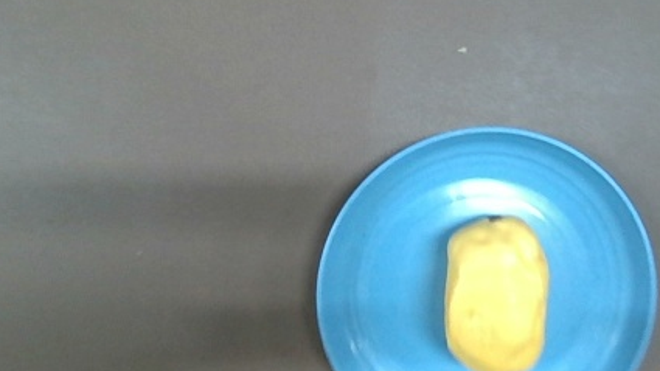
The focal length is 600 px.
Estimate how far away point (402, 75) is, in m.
0.353
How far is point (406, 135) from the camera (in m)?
0.357
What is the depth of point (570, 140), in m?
0.357
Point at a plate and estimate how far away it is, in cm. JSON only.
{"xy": [382, 266], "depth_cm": 36.0}
